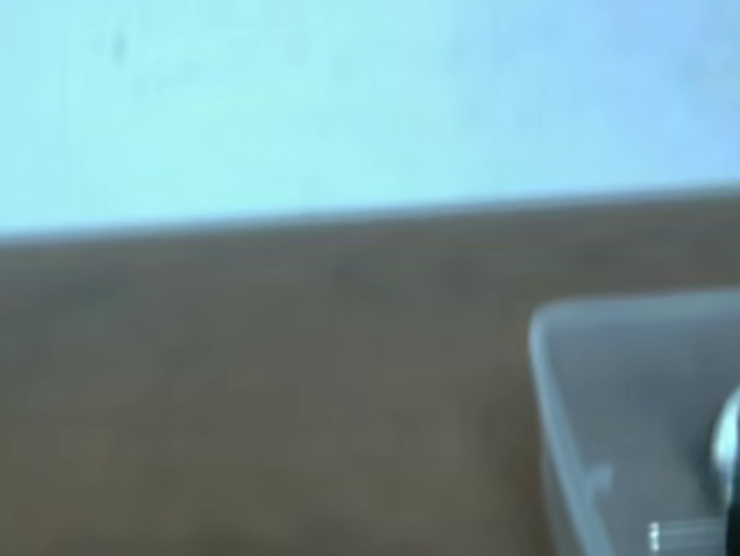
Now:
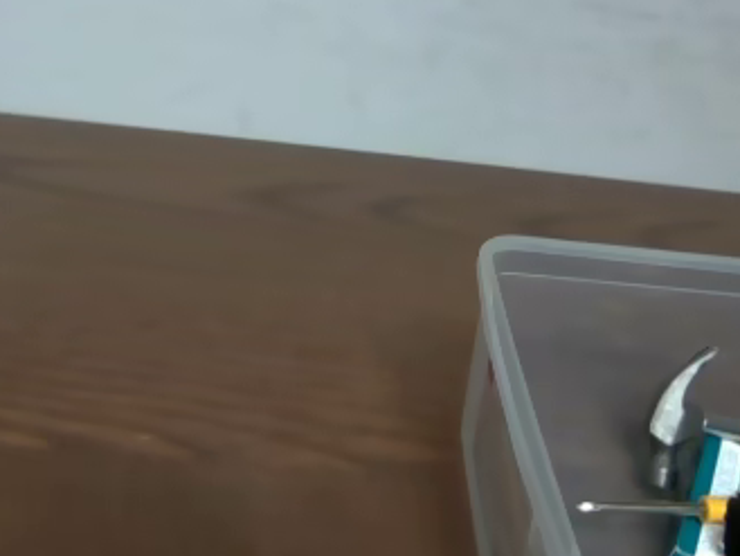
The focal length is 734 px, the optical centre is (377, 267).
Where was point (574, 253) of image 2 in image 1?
[612, 310]
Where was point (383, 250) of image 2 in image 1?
[453, 307]
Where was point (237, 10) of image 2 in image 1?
[290, 108]
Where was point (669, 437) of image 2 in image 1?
[726, 459]
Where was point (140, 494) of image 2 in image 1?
out of view
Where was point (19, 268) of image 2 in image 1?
[145, 377]
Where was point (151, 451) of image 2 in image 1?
[280, 528]
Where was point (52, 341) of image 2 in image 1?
[184, 440]
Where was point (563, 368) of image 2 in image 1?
[625, 403]
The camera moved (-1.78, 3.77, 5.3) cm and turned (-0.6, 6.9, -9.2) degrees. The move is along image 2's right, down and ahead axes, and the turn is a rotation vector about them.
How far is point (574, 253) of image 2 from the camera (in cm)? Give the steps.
Match in image 1: (612, 310)
Lens distortion: small
Without the rotation = (612, 310) rotated by (0.6, -6.9, 9.2) degrees = (509, 330)
Disparity in y = 330 - 253 = 77 px
Pixels from centre = 330 - 267 = 63 px
Depth = (focal length × move down - pixels from centre × move ahead) / disparity = (734 × 3.77 - 63 × 5.3) / 77 = (2767.18 - 333.9) / 77 = 2433.28 / 77 = 31.6 cm
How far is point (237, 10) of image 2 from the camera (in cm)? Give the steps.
Match in image 1: (290, 108)
Lens distortion: small
Without the rotation = (290, 108) rotated by (0.6, -6.9, 9.2) degrees = (227, 77)
Disparity in y = 77 - 10 = 67 px
Pixels from centre = 77 - 267 = -190 px
Depth = (focal length × move down - pixels from centre × move ahead) / disparity = (734 × 3.77 - (-190) × 5.3) / 67 = (2767.18 - (-1007)) / 67 = 3774.18 / 67 = 56.3 cm
